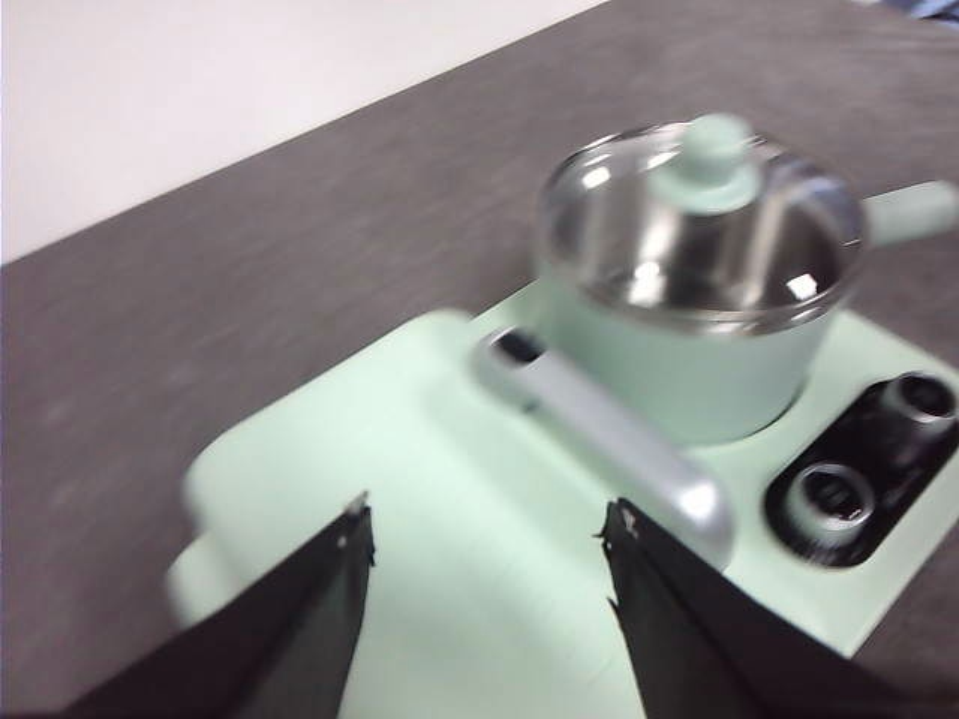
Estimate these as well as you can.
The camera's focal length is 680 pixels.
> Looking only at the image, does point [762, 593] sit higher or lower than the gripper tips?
Lower
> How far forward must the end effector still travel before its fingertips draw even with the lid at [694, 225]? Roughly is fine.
21 cm
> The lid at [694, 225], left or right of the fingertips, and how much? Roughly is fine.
Right: 10 cm
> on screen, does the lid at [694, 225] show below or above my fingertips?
Above
